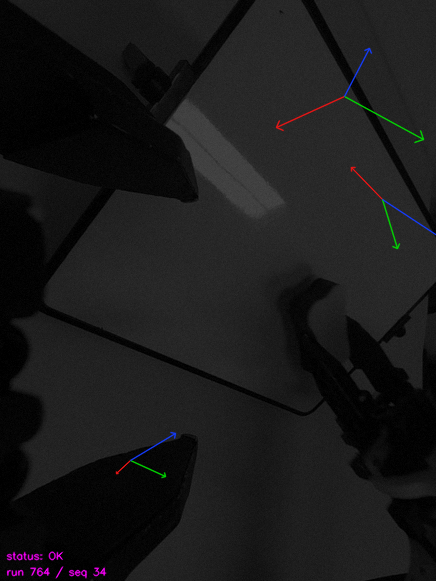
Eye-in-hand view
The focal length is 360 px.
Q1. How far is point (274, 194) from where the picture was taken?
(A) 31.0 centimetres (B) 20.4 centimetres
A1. (B) 20.4 centimetres

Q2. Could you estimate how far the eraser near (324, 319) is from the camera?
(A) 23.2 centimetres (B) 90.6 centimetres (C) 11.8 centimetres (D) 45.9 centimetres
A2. (A) 23.2 centimetres

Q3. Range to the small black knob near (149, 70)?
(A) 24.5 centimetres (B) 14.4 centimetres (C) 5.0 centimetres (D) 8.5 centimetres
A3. (B) 14.4 centimetres

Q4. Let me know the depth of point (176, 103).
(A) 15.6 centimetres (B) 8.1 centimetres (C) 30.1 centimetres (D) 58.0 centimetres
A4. (A) 15.6 centimetres

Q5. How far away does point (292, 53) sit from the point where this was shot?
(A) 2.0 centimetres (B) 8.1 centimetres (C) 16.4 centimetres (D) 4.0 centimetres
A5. (C) 16.4 centimetres

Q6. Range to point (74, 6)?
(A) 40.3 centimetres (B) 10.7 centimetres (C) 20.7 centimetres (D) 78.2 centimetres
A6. (C) 20.7 centimetres

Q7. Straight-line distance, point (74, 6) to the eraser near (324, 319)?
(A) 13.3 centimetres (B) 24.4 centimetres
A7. (B) 24.4 centimetres

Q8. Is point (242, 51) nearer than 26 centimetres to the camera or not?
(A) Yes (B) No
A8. (A) Yes

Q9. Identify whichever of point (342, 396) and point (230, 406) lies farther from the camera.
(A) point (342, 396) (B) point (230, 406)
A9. (B) point (230, 406)

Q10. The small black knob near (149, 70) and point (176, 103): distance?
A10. 1.7 centimetres

